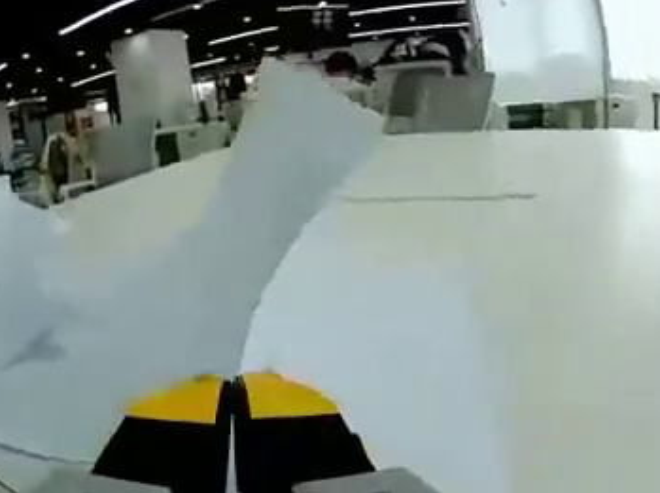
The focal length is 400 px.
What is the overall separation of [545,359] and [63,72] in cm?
563.7

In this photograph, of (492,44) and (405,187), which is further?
(492,44)

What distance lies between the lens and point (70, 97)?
4091mm

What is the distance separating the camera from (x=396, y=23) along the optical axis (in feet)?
16.924

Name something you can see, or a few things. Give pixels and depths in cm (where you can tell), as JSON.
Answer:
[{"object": "white table", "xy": [609, 288]}, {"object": "whiteboard", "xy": [536, 40], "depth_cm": 159.5}, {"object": "single sheet", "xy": [278, 165]}]

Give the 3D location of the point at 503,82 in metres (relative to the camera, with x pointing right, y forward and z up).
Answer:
(0.856, 1.630, 0.715)

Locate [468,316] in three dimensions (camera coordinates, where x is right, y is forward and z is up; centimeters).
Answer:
(7.9, 21.3, -4.0)

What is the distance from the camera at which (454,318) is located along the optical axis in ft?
0.699

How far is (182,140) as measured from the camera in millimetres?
3387

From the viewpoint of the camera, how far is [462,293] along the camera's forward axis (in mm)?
236

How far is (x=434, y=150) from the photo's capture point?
70.0 cm

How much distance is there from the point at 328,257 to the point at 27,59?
543.9 cm

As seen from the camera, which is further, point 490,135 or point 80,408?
point 490,135

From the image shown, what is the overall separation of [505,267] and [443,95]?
3.544 feet

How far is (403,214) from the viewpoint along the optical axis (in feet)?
1.275

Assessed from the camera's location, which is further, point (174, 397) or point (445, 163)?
point (445, 163)

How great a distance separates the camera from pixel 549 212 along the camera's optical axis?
1.130 feet

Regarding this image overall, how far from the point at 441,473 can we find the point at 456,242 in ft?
0.696
